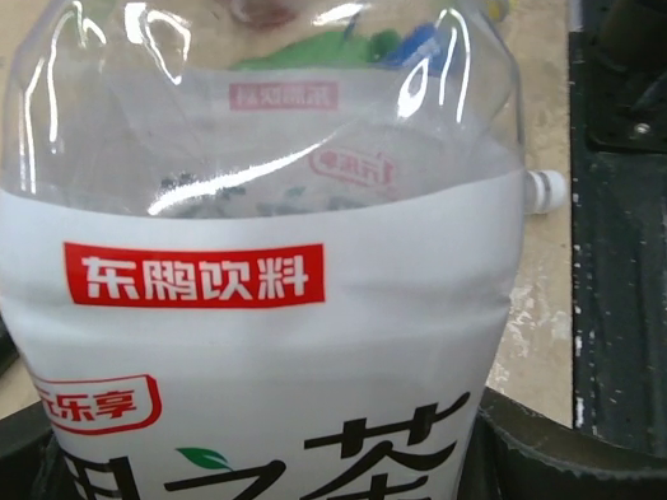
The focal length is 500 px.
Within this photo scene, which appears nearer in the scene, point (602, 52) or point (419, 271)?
point (419, 271)

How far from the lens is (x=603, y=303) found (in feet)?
1.106

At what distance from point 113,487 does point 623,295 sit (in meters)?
0.354

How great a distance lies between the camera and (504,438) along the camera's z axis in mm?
78

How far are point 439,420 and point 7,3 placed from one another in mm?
625

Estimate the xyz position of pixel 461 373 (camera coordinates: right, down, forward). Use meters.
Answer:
(0.016, 0.015, 0.061)

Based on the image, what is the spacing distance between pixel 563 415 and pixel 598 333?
6.0cm

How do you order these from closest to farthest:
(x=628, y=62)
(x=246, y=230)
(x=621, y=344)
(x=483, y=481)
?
(x=246, y=230) < (x=483, y=481) < (x=621, y=344) < (x=628, y=62)

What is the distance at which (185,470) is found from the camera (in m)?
0.062

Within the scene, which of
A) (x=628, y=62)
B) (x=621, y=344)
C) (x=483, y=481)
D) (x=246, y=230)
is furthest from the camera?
(x=628, y=62)

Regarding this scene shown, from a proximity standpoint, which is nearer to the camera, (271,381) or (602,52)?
(271,381)

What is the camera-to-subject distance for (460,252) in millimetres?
53

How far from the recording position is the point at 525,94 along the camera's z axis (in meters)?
0.426

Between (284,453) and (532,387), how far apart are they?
11.59 inches

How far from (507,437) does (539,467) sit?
0.014 meters

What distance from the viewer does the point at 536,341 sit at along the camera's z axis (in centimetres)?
33.0

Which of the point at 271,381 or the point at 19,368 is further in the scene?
the point at 19,368

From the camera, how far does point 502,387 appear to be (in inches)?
12.48

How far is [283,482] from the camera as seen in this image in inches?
2.52

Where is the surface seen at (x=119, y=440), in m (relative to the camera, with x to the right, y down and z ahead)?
(-0.027, 0.024, 0.059)

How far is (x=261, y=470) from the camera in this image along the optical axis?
6.2cm

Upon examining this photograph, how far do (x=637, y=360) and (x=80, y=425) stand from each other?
0.346m

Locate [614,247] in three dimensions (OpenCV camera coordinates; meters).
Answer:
(0.197, -0.002, 0.355)
